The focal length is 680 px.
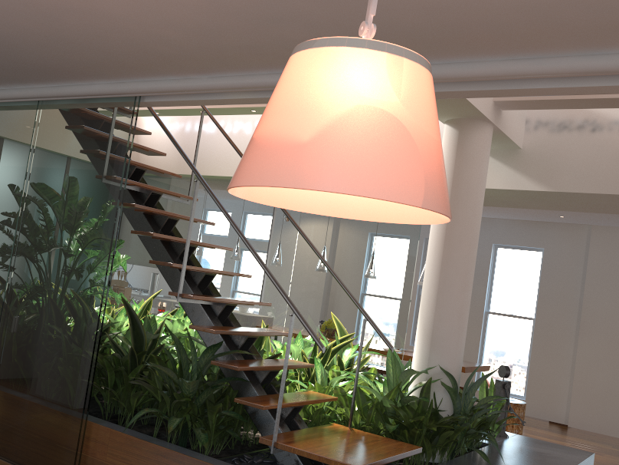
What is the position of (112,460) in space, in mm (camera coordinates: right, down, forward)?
(-1095, 1266, 3774)

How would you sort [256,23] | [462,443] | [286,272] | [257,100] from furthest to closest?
[286,272] → [462,443] → [257,100] → [256,23]

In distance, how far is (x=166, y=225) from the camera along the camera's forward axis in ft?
15.3

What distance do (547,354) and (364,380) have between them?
19.1ft

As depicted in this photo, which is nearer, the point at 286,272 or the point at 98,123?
the point at 98,123

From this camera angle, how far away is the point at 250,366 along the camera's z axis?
3.73 meters

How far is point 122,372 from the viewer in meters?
4.24

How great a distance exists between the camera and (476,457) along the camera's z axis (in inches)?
177

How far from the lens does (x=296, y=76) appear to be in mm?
1004

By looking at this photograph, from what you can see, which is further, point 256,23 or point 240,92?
point 240,92

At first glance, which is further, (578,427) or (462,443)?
(578,427)

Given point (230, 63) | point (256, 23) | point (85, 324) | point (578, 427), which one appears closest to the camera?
point (256, 23)

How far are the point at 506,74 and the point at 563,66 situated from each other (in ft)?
0.72

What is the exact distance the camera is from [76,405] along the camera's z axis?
3.89 meters

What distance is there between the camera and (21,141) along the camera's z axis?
14.9 feet

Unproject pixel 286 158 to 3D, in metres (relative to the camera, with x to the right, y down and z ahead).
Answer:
(-0.03, -0.10, 0.94)

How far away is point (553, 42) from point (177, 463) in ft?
8.77

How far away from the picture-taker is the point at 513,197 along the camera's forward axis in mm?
5418

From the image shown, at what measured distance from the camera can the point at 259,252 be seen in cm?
645

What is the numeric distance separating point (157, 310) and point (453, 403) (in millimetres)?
3691

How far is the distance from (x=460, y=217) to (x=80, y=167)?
2415mm

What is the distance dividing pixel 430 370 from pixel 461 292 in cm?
54

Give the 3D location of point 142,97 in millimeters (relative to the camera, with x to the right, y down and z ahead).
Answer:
(-996, -800, 4057)
